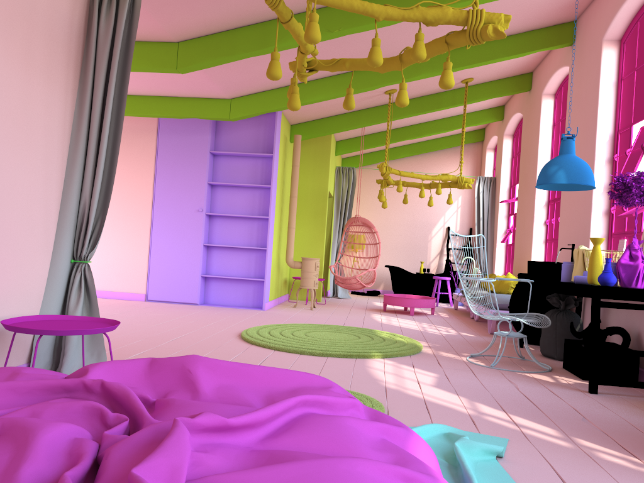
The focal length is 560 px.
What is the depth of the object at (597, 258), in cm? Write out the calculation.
Endpoints: (598, 237), (594, 285)
Real size ≈ 39.1 cm
Apparent size = √((598 - 594)² + (285 - 237)²) = 48 px
Distance from the camera = focal length × real size / apparent size = 560 × 39.1 / 48 = 456.2 cm
